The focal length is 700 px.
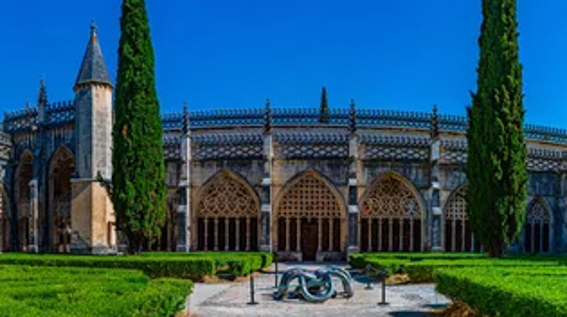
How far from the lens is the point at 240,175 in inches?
1315

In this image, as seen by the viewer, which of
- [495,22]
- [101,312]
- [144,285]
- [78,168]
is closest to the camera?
[101,312]

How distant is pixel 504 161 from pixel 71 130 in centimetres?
2099

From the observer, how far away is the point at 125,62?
2769cm

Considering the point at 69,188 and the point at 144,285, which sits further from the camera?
the point at 69,188

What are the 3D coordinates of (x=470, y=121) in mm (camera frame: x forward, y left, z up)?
(24990, -6854, 1345)

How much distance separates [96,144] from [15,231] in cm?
734

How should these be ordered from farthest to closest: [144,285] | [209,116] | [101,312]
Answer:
[209,116] → [144,285] → [101,312]

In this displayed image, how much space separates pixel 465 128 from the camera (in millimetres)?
37931

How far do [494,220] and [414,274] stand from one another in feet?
12.7

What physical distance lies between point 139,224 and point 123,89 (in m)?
5.26

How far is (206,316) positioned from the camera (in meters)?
14.6

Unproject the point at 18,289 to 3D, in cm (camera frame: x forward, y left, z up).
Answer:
(1208, 432, -213)

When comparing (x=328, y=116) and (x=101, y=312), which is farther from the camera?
(x=328, y=116)

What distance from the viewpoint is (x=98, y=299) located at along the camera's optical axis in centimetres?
1103

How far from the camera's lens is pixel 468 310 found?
14.2 m

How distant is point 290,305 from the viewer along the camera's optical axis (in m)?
16.2

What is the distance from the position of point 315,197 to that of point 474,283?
68.0 feet

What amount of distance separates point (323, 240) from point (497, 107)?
13431mm

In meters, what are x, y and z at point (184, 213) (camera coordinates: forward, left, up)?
(32.74, 4.48, -2.49)

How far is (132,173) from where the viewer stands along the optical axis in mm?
27580

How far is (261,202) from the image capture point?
32.4m

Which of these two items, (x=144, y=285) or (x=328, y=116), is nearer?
(x=144, y=285)
